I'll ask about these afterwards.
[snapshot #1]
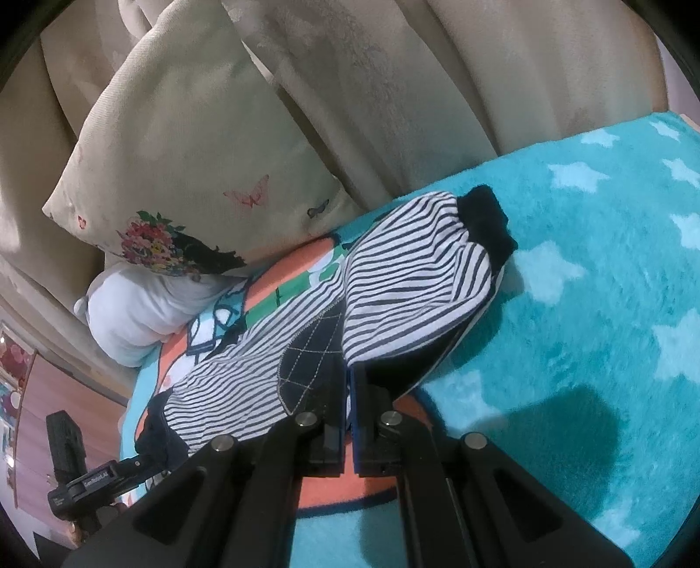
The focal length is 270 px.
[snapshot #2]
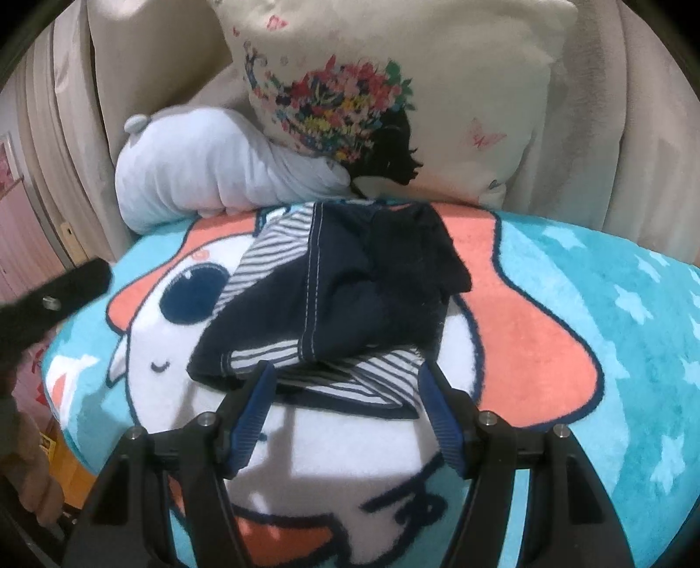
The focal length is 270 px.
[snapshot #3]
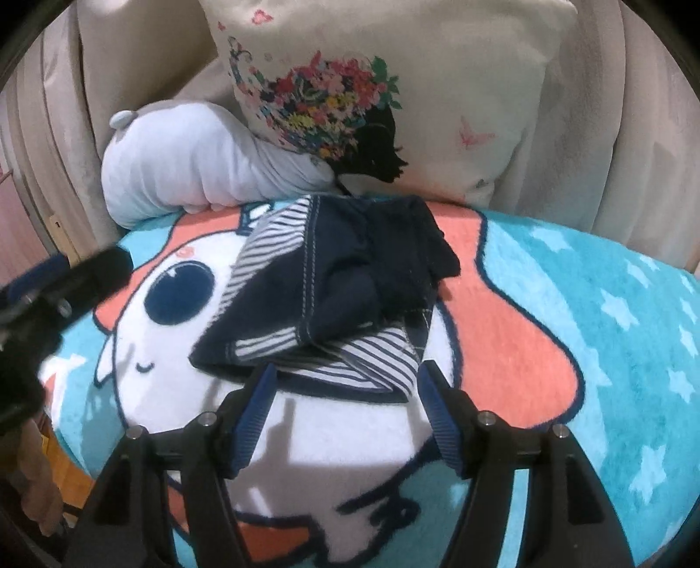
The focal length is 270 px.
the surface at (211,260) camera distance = 255 millimetres.
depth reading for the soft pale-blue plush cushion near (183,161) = 250 millimetres.
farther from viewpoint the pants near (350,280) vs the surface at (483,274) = The surface at (483,274).
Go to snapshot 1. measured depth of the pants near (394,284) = 161 millimetres.
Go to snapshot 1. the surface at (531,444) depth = 94 millimetres.
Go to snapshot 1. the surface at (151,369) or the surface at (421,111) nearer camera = The surface at (421,111).
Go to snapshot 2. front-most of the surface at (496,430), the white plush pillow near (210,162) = The surface at (496,430).
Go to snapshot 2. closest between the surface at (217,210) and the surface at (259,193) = The surface at (259,193).
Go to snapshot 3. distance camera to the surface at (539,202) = 249 millimetres.
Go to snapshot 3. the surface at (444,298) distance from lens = 192 millimetres.
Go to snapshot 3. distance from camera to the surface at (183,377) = 160 millimetres.
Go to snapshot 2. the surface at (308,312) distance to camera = 144 millimetres.
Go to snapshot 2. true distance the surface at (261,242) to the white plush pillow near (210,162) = 175 millimetres.
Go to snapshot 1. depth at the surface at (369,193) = 295 millimetres.
